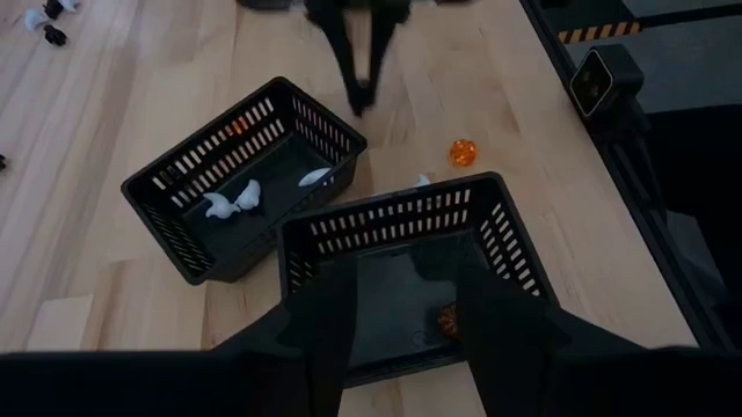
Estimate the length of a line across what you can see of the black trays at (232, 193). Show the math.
Real size: about 15.4 cm
Opposite edges: (159, 245), (338, 118)
Size in pixels = sqrt((338 - 159)^2 + (245 - 118)^2) = 219 px
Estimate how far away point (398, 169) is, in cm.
32.6
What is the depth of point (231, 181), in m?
0.33
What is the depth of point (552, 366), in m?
0.06
